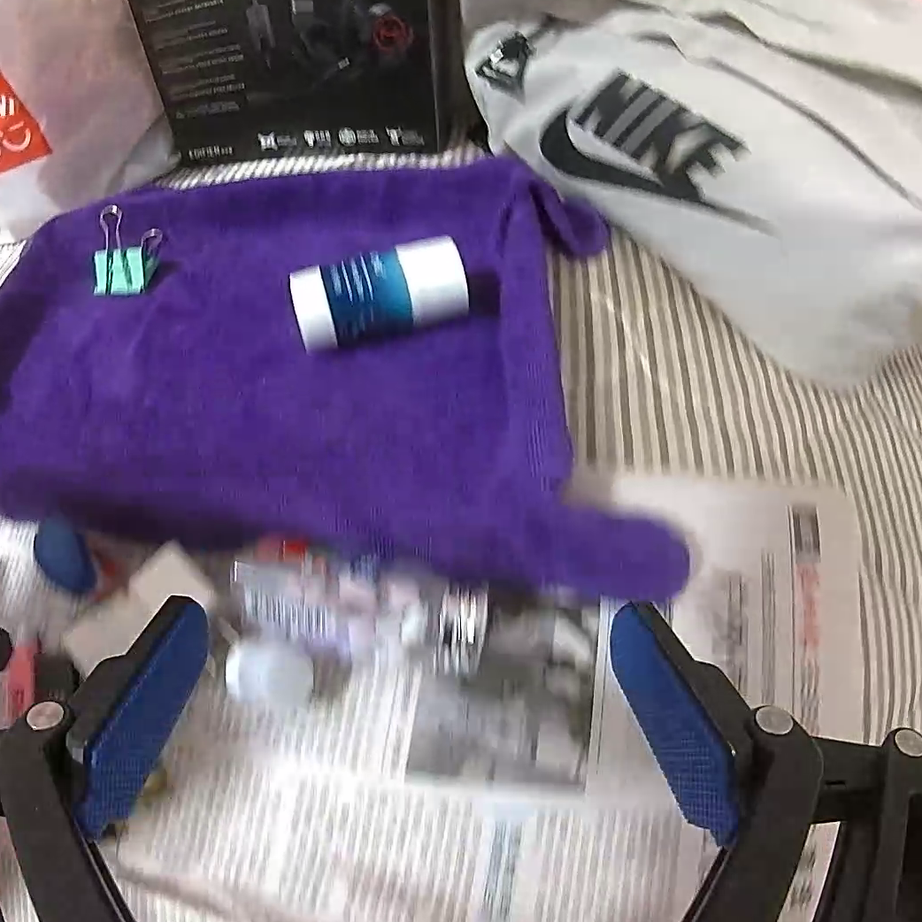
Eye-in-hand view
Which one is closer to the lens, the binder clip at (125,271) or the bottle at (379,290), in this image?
Should be the bottle.
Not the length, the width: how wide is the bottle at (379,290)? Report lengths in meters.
I'd estimate 0.038m.
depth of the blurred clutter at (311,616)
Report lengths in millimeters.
160mm.
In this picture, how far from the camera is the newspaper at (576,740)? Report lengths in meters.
Approximately 0.157m.
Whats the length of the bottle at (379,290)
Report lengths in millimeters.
Around 75mm, longest side.
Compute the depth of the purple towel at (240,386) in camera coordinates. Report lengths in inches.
Roughly 9.5in.
